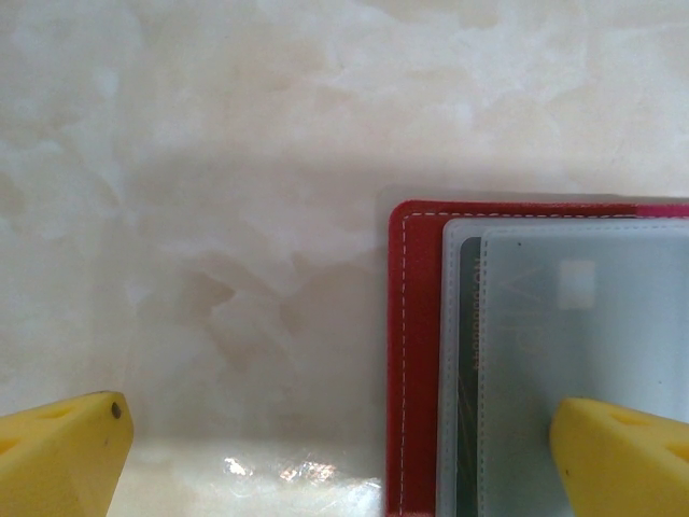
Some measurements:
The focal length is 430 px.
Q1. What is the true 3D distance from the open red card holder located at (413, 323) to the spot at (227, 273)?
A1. 4.7cm

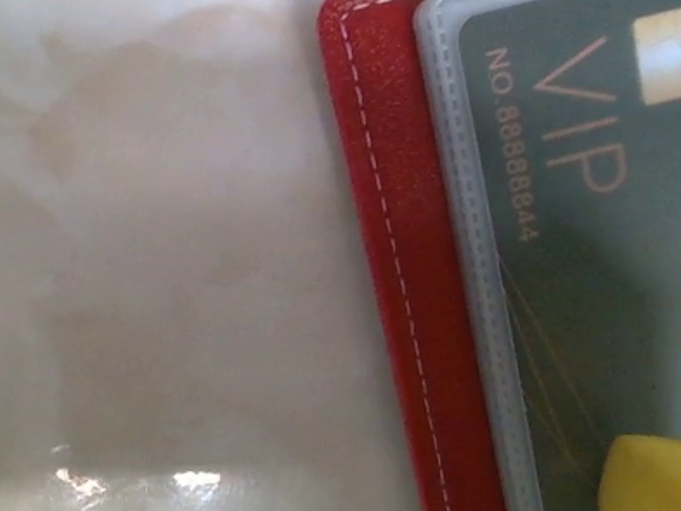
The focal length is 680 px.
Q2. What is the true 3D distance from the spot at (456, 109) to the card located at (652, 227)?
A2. 3.1cm

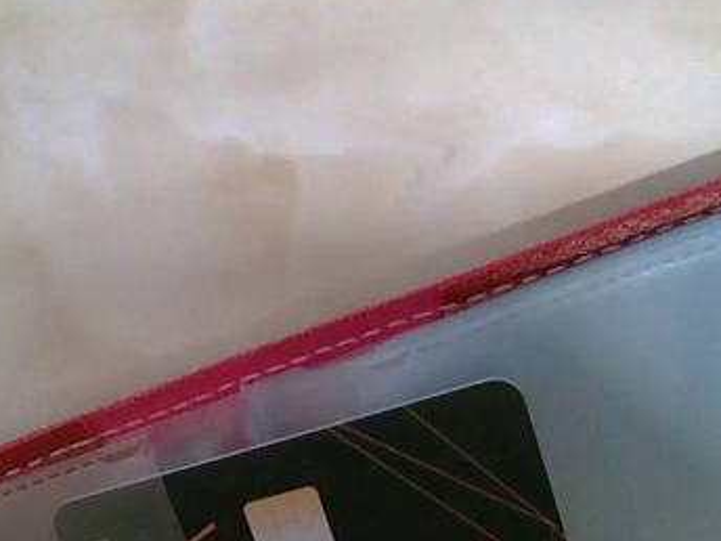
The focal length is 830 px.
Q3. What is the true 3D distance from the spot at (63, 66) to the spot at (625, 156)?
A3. 6.4cm

